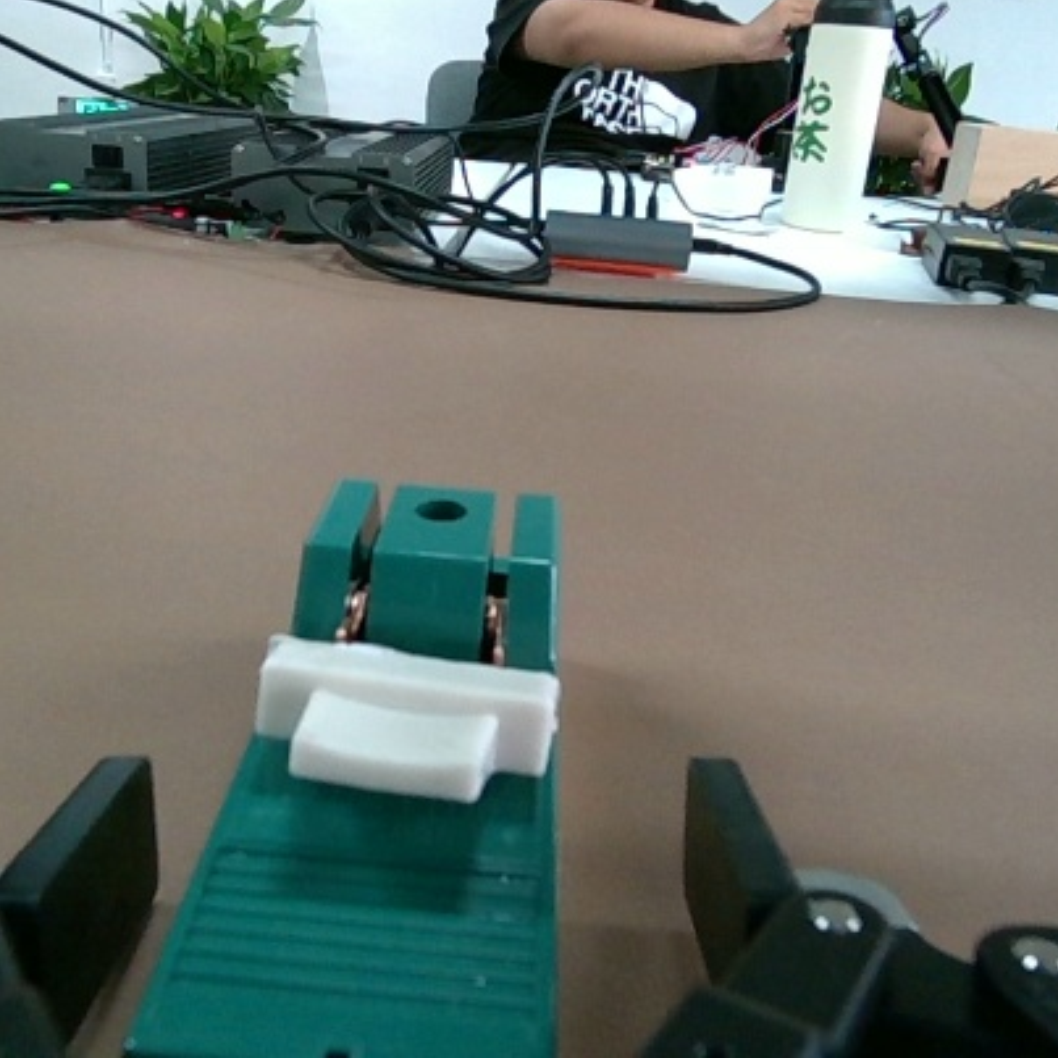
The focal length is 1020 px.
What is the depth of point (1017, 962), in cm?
9.9
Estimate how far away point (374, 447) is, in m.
0.33
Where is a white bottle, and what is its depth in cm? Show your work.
Pixel: (851, 35)
Endpoints: (800, 95), (878, 108)
Span in the image = √((878 - 800)² + (108 - 95)²) = 79 px
True span ≈ 6.9 cm
Depth = focal length · true span / span in the image = 1020 · 6.9 / 79 = 89.1 cm
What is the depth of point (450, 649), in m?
0.16
